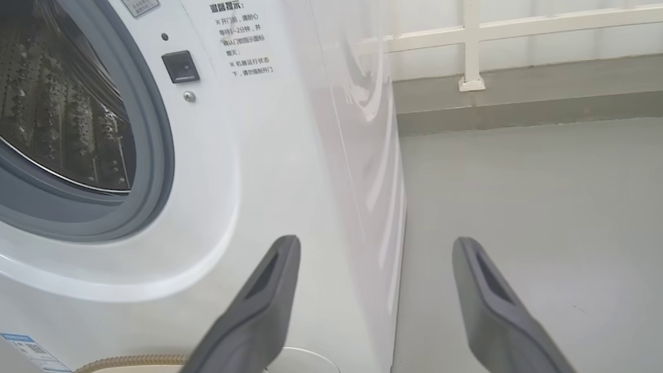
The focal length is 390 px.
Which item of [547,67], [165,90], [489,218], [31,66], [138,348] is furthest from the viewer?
[547,67]

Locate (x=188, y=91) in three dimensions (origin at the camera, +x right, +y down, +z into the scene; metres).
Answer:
(-0.110, -0.072, 0.312)

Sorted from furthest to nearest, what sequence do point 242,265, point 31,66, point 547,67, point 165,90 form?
point 547,67
point 31,66
point 242,265
point 165,90

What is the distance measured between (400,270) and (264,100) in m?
0.48

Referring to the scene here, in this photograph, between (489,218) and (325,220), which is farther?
(489,218)

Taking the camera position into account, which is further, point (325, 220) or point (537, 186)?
point (537, 186)

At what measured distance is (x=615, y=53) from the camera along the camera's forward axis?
44.87 inches

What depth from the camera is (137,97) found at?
0.32m

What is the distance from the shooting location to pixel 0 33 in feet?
1.97

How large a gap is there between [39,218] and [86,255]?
6.1 centimetres

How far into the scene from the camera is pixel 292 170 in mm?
310

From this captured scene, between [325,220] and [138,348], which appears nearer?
[325,220]

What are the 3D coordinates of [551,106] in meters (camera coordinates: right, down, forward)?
(0.587, -0.217, 1.009)

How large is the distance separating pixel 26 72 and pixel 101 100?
0.10 meters

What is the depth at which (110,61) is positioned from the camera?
30.9cm

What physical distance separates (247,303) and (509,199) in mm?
829

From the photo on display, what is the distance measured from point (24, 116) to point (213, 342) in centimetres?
69.8

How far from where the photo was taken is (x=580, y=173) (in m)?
0.82

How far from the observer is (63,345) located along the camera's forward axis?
0.58 m

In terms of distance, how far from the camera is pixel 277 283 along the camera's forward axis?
0.287 feet

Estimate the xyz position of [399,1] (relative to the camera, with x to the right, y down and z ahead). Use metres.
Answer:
(0.192, -0.526, 1.129)

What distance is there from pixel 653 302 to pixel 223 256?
2.034ft

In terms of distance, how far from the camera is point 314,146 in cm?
29.5
